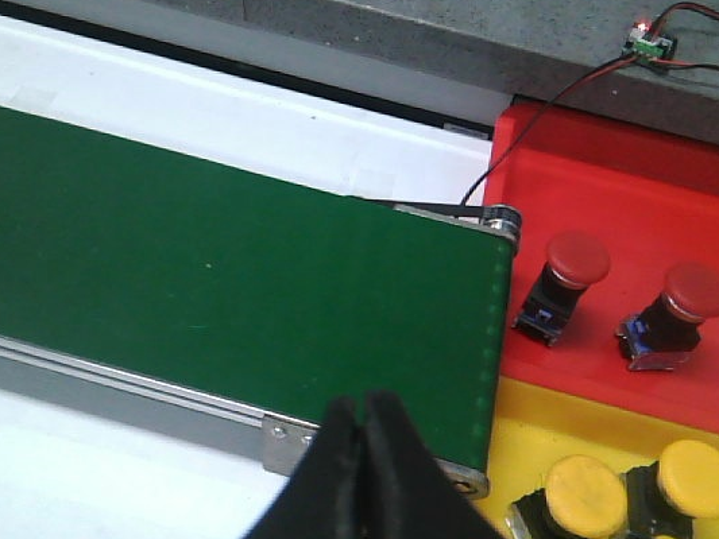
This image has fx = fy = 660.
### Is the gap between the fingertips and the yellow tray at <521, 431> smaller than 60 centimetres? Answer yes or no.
yes

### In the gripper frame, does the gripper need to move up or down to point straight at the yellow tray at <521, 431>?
down

